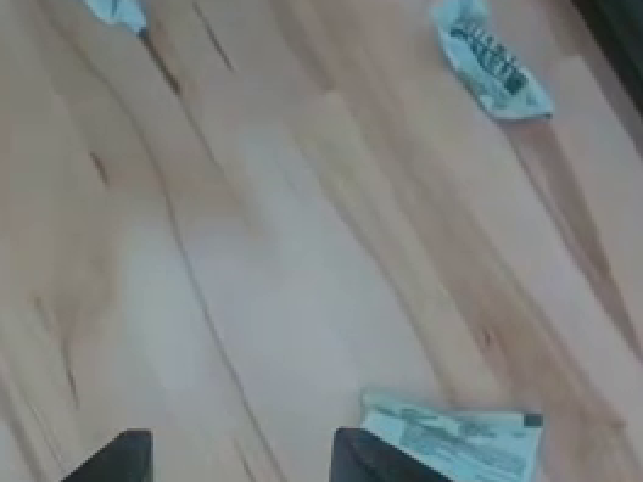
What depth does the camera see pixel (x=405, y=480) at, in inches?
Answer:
3.5 in or so.
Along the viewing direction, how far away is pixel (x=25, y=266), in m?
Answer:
I'd say 0.244 m.
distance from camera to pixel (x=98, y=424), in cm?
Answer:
Around 23.8 cm.
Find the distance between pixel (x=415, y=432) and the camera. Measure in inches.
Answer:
Maybe 10.0 in.
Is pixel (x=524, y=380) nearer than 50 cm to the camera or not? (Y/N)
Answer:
Y
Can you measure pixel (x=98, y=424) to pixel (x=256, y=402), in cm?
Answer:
Just about 5.1 cm.
